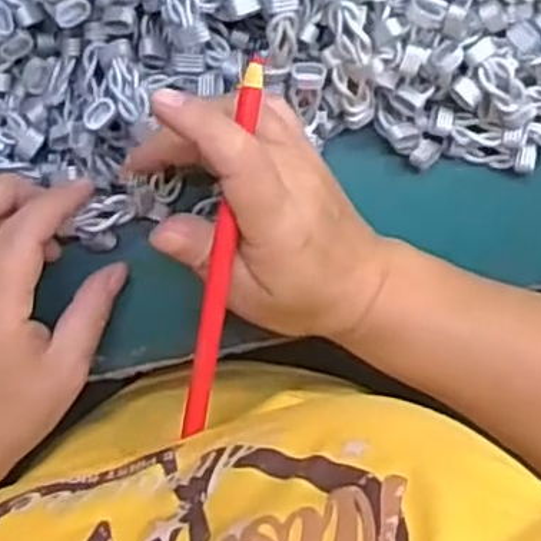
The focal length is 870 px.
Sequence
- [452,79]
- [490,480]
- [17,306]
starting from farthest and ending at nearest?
[452,79]
[17,306]
[490,480]

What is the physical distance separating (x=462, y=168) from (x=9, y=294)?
0.223 meters

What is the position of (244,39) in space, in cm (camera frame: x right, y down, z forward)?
(-1.2, -10.5, 38.8)

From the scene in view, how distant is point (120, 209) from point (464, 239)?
16.7 centimetres

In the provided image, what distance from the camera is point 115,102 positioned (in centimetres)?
38.2

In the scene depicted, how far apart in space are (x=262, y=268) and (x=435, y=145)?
0.120m

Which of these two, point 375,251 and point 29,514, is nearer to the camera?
point 29,514

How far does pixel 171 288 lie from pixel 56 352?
71 millimetres

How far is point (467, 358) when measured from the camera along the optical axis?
38.1 centimetres

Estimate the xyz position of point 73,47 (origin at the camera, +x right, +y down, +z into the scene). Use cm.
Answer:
(-9.0, -10.1, 38.9)

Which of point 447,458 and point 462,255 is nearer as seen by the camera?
point 447,458

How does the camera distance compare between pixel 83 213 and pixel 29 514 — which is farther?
pixel 83 213

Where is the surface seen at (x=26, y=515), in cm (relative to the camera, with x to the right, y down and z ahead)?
(-8.6, 8.6, 31.7)

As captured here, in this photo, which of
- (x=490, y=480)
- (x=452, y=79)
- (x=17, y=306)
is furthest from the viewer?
(x=452, y=79)

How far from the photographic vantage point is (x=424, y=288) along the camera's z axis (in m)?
0.390

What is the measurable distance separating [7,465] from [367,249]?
0.597 ft

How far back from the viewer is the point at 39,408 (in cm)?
38.0

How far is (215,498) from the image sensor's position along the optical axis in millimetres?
305

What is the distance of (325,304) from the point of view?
0.374m

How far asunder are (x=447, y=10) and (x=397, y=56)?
0.096 ft

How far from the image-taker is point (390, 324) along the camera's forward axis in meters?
0.385

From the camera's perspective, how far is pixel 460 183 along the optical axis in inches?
16.90

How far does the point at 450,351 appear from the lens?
1.256 ft
